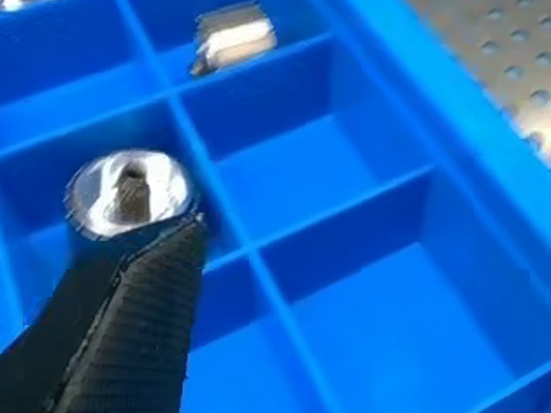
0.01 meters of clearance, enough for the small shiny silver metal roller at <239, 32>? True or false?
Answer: False
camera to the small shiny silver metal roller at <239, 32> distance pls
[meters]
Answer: 0.211 meters
